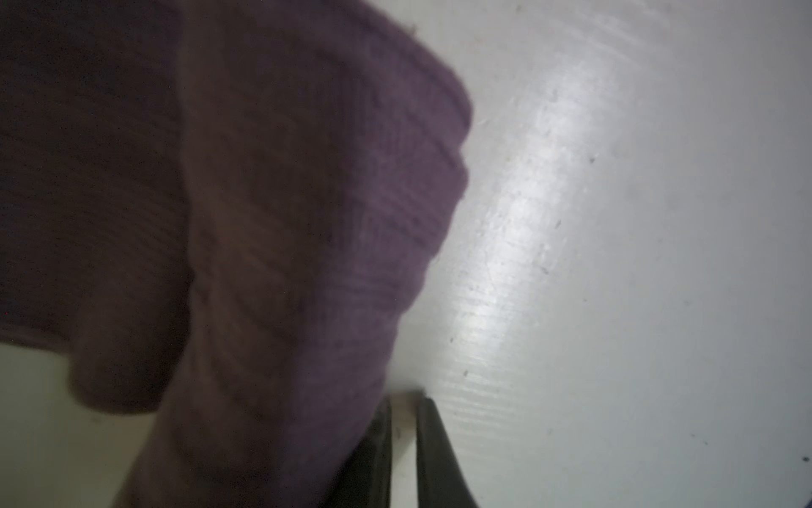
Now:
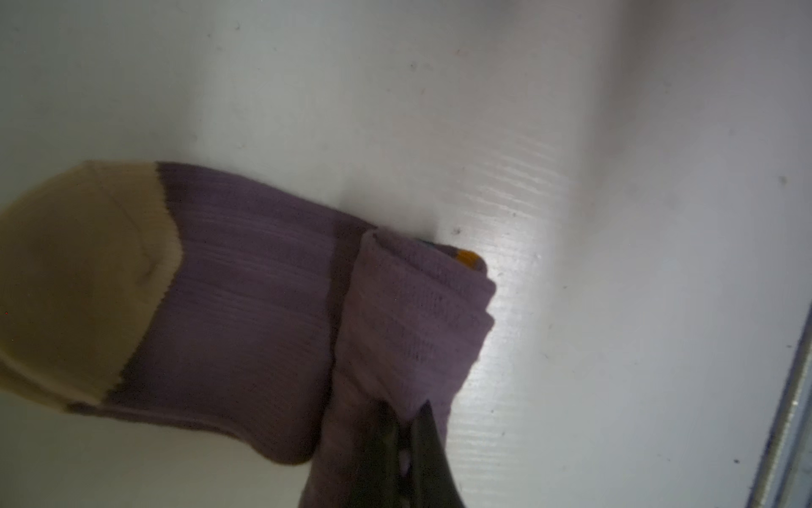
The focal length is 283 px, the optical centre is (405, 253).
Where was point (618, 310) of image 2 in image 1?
[682, 210]
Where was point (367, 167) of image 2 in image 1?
out of view
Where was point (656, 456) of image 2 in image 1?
[689, 435]
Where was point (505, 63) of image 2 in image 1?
out of view
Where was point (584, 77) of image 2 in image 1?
out of view
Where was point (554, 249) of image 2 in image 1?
[589, 85]
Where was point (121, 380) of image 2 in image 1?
out of view
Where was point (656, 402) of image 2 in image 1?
[708, 363]
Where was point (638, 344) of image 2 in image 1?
[702, 272]
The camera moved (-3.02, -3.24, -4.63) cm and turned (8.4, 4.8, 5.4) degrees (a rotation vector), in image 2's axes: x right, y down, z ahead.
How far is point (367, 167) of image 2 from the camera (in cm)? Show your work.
In image 1: out of view, so can't triangulate
Depth by eye ≈ 11.2 cm
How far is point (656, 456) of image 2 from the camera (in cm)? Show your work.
In image 1: (689, 435)
Lens distortion: small, but non-square pixels can throw off triangulation
Depth by eye ≈ 15.4 cm
